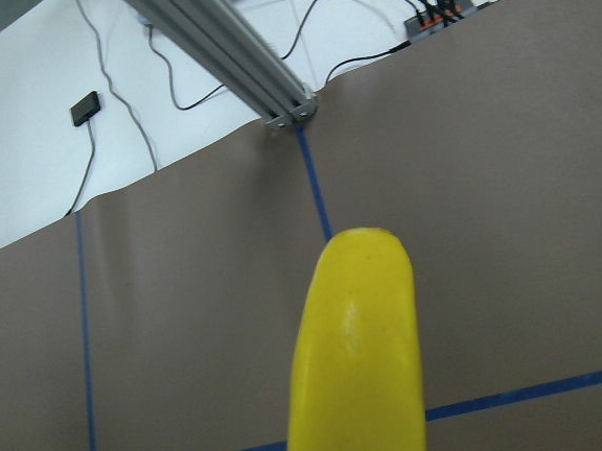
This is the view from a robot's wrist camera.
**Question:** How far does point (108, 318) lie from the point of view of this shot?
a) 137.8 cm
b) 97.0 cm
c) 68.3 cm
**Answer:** c)

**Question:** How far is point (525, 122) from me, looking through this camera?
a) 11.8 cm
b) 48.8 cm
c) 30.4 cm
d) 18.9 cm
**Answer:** b)

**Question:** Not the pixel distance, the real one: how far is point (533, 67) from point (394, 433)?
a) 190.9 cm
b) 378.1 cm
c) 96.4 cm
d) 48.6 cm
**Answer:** d)

